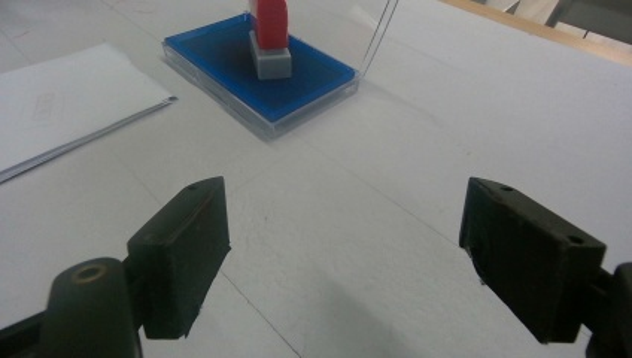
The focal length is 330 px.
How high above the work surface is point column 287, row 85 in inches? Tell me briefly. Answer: Relative to the work surface, the height of point column 287, row 85 is 0.6 inches.
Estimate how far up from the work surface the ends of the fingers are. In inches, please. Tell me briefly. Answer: The fingertips are 2.3 inches off the work surface.
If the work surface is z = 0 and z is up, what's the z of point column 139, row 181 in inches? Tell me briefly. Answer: Relative to the work surface, the height of point column 139, row 181 is 0.0 inches.
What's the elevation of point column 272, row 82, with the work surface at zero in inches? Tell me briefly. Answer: Point column 272, row 82 is 0.6 inches above the work surface.
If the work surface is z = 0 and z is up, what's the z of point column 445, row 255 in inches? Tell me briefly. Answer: Point column 445, row 255 is 0.0 inches above the work surface.
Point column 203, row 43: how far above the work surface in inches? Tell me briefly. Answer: Relative to the work surface, the height of point column 203, row 43 is 0.6 inches.
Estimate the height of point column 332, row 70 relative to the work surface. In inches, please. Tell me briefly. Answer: Measured up from the work surface, point column 332, row 70 is at 0.6 inches.
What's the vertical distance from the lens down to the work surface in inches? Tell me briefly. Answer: The lens's height over the work surface is 5.8 inches.
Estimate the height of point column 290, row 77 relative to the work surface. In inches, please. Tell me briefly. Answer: Point column 290, row 77 is 0.6 inches above the work surface.
